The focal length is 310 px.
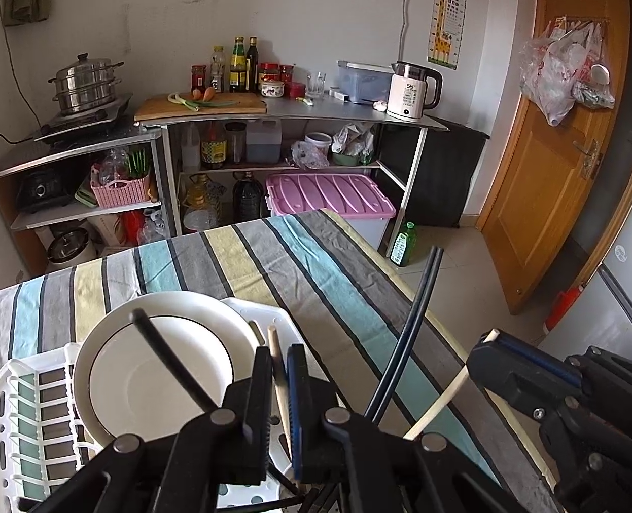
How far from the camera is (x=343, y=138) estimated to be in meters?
1.380

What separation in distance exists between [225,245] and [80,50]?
1.310 metres

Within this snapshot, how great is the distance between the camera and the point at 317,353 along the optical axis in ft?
1.055

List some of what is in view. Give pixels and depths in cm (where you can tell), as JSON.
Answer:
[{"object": "green bottle", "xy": [405, 244], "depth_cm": 149.0}, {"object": "table", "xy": [308, 261], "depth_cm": 43.5}, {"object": "white dish rack", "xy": [28, 412], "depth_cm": 18.2}, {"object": "wooden door", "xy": [561, 128]}, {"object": "white plate", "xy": [161, 372]}, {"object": "pink-lidded bin", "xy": [334, 204]}]

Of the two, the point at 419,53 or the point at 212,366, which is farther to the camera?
the point at 419,53

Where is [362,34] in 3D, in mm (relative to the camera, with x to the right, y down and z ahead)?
(264, -1084, 1230)

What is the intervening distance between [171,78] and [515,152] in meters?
1.935

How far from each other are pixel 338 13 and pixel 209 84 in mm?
701

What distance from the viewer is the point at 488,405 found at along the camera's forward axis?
0.292m

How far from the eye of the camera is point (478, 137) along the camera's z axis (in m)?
1.585

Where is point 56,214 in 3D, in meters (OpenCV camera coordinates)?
(-0.979, -0.181, 0.881)

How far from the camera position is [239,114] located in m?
0.915

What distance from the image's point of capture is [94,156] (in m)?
0.932

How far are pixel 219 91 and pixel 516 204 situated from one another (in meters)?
1.691

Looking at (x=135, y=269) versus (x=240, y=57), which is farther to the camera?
(x=240, y=57)

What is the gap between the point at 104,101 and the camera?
0.833 metres

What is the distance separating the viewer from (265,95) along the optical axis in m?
1.183

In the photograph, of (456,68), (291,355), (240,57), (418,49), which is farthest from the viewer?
(456,68)
